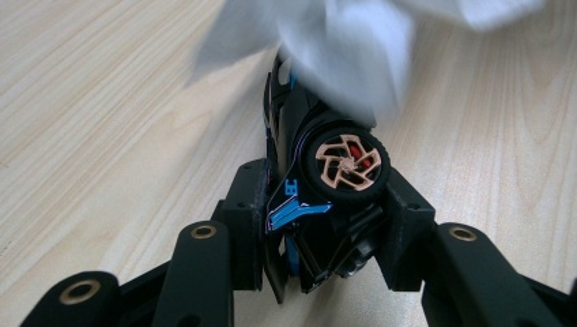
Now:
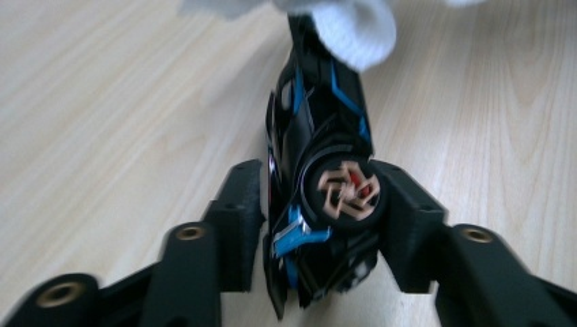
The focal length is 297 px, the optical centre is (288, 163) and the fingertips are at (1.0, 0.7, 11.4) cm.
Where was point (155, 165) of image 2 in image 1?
[163, 139]
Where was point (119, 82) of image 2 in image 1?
[129, 60]
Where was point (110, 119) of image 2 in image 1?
[120, 95]
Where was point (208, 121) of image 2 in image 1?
[216, 98]
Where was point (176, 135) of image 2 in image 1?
[183, 111]
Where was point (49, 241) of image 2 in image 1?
[56, 209]
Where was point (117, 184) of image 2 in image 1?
[124, 156]
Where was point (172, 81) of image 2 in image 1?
[181, 59]
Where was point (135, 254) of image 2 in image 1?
[140, 223]
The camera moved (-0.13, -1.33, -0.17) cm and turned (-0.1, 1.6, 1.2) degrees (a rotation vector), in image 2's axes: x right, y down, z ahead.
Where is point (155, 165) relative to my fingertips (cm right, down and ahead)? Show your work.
Match in image 1: (163, 139)
Lens distortion: small
With the camera's turn undone = (163, 139) rotated by (0.1, -1.6, -1.2) degrees = (153, 141)
Parallax in y = 141 - 165 = -24 px
Pixels from centre = 141 - 163 = -22 px
Depth = (focal length × move down - pixels from centre × move ahead) / parallax = (297 × (-1.33) - (-22) × (-0.17)) / (-24) = (-395.01 - 3.74) / (-24) = -398.75 / (-24) = 16.6 cm
Right of the camera = (x - centre x) × depth / focal length = (155 - 288) × 16.6 / 297 = -7.4 cm
Down from the camera = (y - centre y) × depth / focal length = (165 - 163) × 16.6 / 297 = 0.1 cm
Offset = (right, down, depth) - fingertips = (-7.4, 0.1, 16.6) - (1.0, 0.7, 11.4) = (-8.4, -0.6, 5.2) cm
Would the fingertips close on that exact spot? no
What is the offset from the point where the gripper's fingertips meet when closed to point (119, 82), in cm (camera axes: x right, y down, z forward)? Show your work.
Match in image 1: (129, 60)
Lens distortion: small
With the camera's turn undone = (129, 60) rotated by (0.1, -1.6, -1.2) degrees = (116, 61)
Parallax in y = 61 - 82 = -21 px
Pixels from centre = 61 - 163 = -102 px
Depth = (focal length × move down - pixels from centre × move ahead) / parallax = (297 × (-1.33) - (-102) × (-0.17)) / (-21) = (-395.01 - 17.34) / (-21) = -412.35 / (-21) = 19.6 cm
Right of the camera ≈ -11.3 cm
Down from the camera ≈ -5.4 cm
Offset = (right, down, depth) - fingertips = (-11.3, -5.4, 19.6) - (1.0, 0.7, 11.4) = (-12.3, -6.1, 8.2) cm
Would the fingertips close on that exact spot? no
